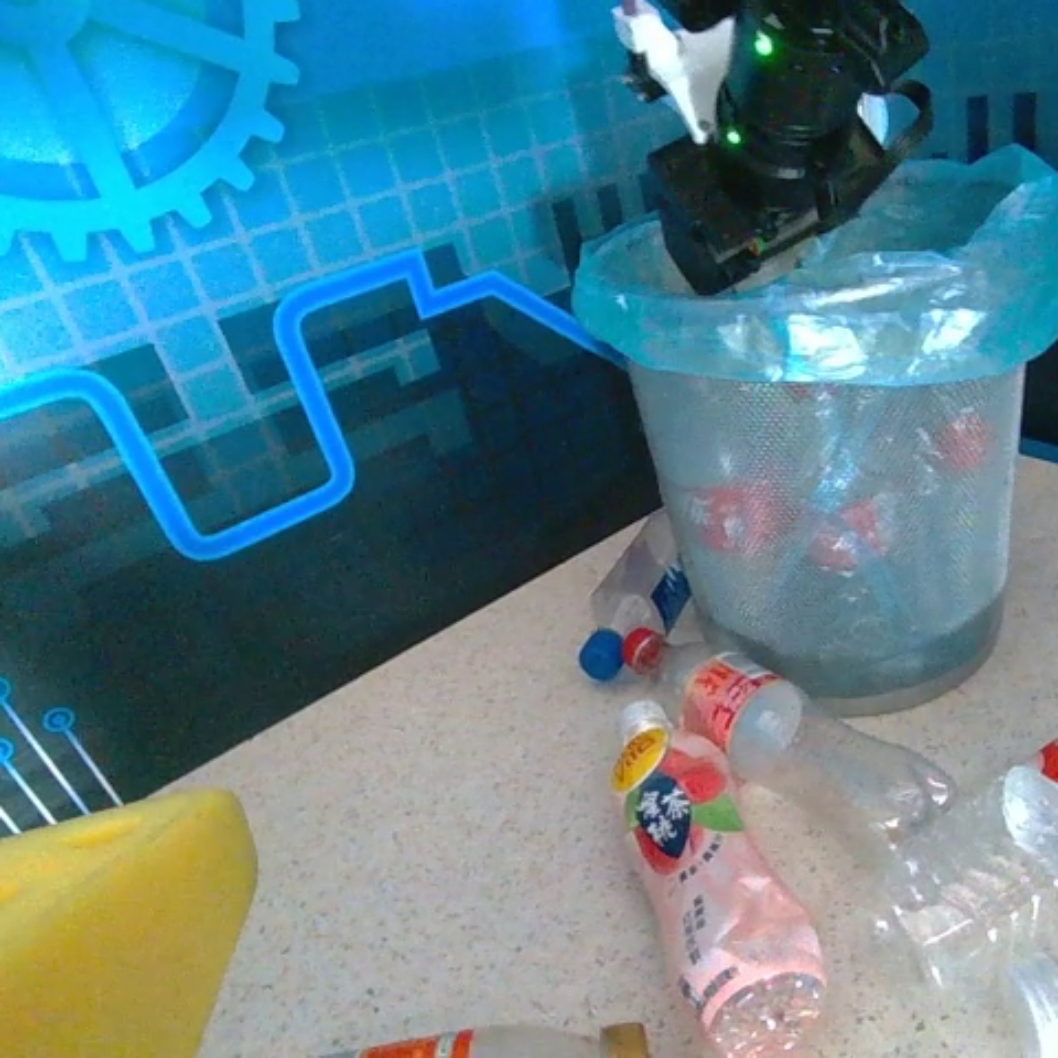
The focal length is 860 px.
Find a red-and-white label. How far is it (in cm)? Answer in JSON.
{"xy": [726, 684], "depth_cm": 50.6}
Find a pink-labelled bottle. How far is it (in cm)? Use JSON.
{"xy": [739, 935], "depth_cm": 36.3}
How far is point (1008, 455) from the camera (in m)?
0.465
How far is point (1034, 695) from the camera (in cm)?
53.5
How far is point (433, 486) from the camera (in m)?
0.680
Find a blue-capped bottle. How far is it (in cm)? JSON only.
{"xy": [642, 594], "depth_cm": 62.6}
